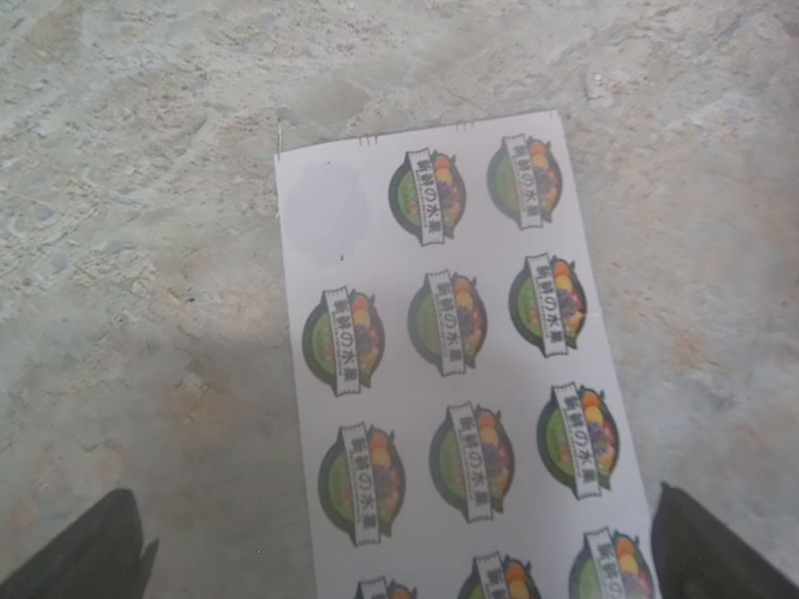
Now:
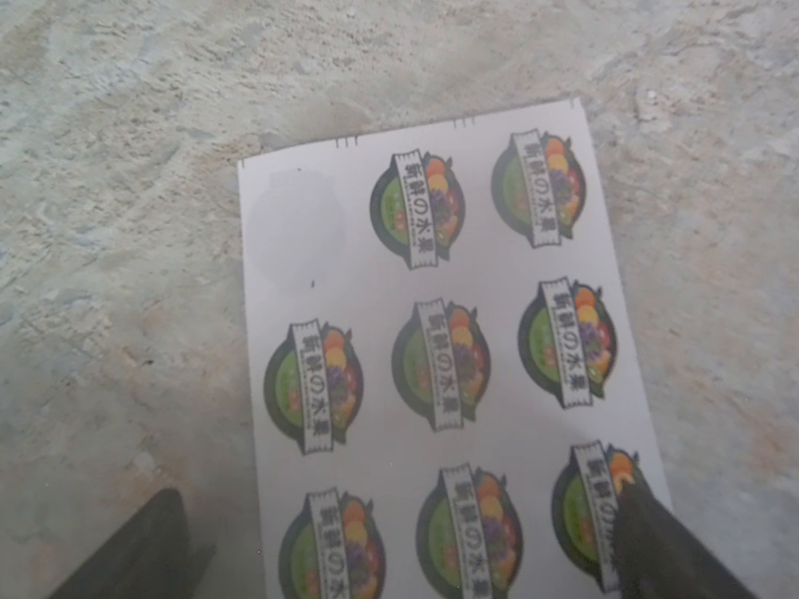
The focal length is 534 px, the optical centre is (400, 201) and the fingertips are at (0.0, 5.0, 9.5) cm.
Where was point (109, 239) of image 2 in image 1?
[149, 198]
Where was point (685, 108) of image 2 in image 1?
[624, 88]
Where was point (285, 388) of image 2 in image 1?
[320, 342]
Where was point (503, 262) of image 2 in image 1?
[497, 240]
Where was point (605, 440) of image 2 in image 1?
[578, 381]
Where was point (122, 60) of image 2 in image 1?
[150, 43]
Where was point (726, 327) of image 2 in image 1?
[654, 260]
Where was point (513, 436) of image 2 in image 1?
[505, 379]
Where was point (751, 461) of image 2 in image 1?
[673, 359]
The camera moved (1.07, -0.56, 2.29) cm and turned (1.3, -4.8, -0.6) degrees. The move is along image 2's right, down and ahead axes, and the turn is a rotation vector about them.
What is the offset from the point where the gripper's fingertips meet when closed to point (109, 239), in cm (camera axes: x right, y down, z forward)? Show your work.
Same point in image 1: (149, 198)
Lens distortion: small
Without the rotation = (149, 198) rotated by (-1.3, 4.8, 0.6) degrees = (202, 208)
Disparity in x = 202 − 109 = 93 px
Pixels from centre = 202 − 400 = -198 px
Depth = (focal length × move right − pixels from centre × move ahead) / disparity = (534 × 1.07 − (-198) × 2.29) / 93 = (571.38 − (-453.42)) / 93 = 1024.8 / 93 = 11.0 cm
Right of the camera = (x − centre x) × depth / focal length = (109 − 400) × 11.0 / 534 = -6.0 cm
Down from the camera = (y − centre y) × depth / focal length = (239 − 201) × 11.0 / 534 = 0.8 cm
From the fingertips = (right, down, depth) − fingertips = (-6.0, 0.8, 11.0) − (0.0, 5.0, 9.5) = (-6.0, -4.2, 1.5) cm
Between the fingers? no
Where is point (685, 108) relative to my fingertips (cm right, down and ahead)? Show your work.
Same point in image 1: (624, 88)
Lens distortion: small
Without the rotation = (624, 88) rotated by (-1.3, 4.8, 0.6) degrees = (679, 99)
Disparity in y = 99 − 108 = -9 px, too small to triangulate
Depth ≈ 11.4 cm
Right of the camera = (x − centre x) × depth / focal length = (685 − 400) × 11.4 / 534 = 6.1 cm
Down from the camera = (y − centre y) × depth / focal length = (108 − 201) × 11.4 / 534 = -2.0 cm
From the fingertips = (right, down, depth) − fingertips = (6.1, -2.0, 11.4) − (0.0, 5.0, 9.5) = (6.1, -7.0, 1.9) cm
Between the fingers? no
